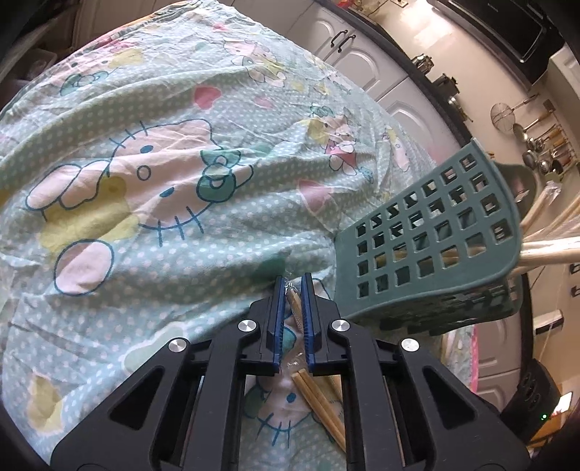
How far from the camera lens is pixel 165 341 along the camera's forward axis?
74mm

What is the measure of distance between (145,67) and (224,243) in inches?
6.43

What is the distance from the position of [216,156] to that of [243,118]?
51 mm

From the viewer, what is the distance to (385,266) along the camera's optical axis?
0.382 ft

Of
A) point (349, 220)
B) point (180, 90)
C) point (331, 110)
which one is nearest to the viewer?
point (180, 90)

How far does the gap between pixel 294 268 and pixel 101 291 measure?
10.3 centimetres

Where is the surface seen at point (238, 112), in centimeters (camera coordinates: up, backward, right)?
(9.3, -15.5, -4.0)

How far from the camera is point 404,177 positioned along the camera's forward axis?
30.5 centimetres

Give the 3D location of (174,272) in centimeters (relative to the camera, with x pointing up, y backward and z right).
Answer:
(-1.9, -9.1, -5.2)

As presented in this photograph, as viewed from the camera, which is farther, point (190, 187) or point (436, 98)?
point (436, 98)

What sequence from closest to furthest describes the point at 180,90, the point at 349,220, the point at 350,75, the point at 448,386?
1. the point at 448,386
2. the point at 180,90
3. the point at 349,220
4. the point at 350,75

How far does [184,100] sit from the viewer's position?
12.8 cm

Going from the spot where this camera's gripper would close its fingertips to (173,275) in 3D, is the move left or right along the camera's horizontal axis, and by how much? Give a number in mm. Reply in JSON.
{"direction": "left", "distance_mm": 52}

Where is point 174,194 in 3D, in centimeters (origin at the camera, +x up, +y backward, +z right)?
(1.9, -10.4, -5.9)

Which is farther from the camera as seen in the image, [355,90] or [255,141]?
[355,90]

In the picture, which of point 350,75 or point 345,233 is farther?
point 350,75

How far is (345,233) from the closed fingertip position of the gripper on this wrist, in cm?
6.0

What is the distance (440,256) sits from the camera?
87 mm

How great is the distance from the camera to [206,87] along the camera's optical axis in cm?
14.3

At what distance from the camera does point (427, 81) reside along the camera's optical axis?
0.52m

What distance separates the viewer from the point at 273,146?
0.524 feet

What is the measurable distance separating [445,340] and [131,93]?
1.338 feet

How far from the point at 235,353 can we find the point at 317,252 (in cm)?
9.3

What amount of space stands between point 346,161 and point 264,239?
132 mm

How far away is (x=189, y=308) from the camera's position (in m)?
0.09

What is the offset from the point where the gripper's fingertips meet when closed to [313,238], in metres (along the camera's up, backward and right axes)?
(0.030, -0.017, 0.016)

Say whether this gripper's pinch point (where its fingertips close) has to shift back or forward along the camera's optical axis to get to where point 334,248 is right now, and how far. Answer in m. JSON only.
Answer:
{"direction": "forward", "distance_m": 0.030}
